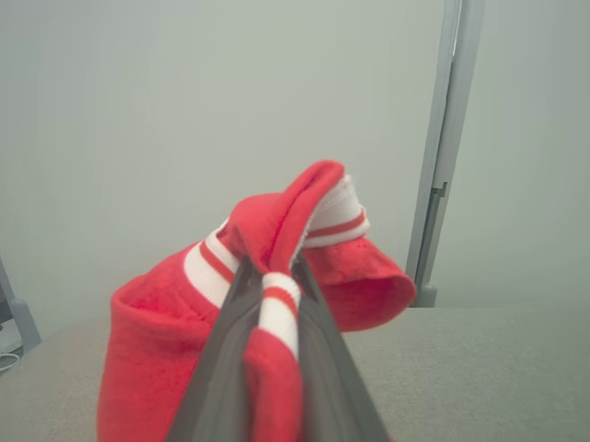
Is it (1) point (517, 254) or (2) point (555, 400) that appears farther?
(1) point (517, 254)

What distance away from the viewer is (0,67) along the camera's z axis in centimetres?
52.7

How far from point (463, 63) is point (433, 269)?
46.0 centimetres

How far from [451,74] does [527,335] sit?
49.8 centimetres

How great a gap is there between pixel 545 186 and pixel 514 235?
12.6 cm

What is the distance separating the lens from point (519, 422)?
0.275 metres

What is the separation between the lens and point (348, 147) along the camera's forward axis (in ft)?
2.119

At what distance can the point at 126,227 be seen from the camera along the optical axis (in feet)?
2.150

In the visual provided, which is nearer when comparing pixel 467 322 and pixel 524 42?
pixel 467 322

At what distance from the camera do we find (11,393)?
30.7 centimetres

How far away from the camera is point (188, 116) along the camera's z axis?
598mm

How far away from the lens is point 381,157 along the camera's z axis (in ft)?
2.161

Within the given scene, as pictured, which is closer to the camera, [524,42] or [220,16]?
[220,16]

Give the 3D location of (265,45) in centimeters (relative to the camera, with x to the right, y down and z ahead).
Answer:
(-5.6, -32.9, 57.2)

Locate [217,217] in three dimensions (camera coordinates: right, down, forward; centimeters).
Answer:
(-17.3, -0.9, 66.8)

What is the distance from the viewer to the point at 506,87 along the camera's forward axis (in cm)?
62.8

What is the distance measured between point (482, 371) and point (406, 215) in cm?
41.6

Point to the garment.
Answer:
(155, 344)
